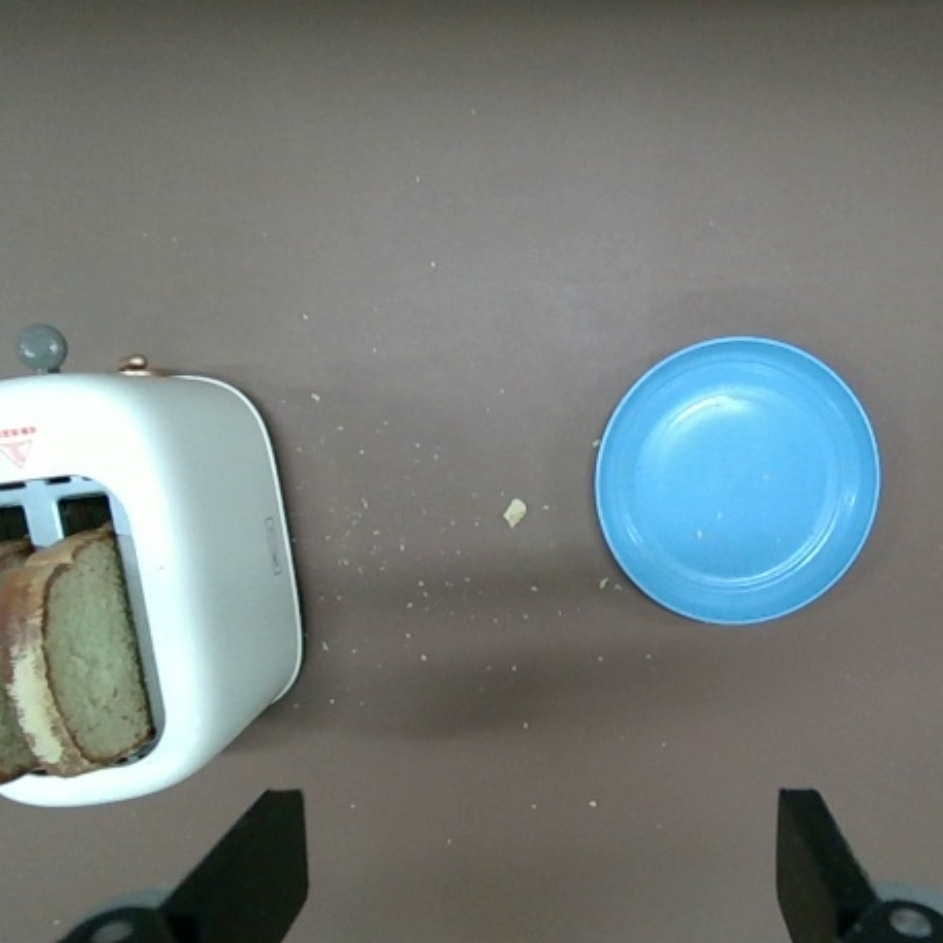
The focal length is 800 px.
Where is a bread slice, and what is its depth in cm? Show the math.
Pixel: (73, 669)
Opposite edges: (47, 547), (92, 767)
Span in the image = sqrt((92 - 47)^2 + (767 - 547)^2) = 225 px
True span ≈ 10.1 cm
Distance = focal length * true span / span in the image = 800 * 10.1 / 225 = 35.9 cm
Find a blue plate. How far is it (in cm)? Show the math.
Pixel: (737, 459)
Opposite edges: (738, 337), (738, 622)
Span in the image = 622 - 337 = 285 px
True span ≈ 19.8 cm
Distance = focal length * true span / span in the image = 800 * 19.8 / 285 = 55.6 cm
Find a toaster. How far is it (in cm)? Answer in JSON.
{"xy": [48, 454], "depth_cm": 38.5}
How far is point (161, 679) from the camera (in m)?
0.399
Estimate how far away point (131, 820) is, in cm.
57.3
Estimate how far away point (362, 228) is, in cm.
53.6
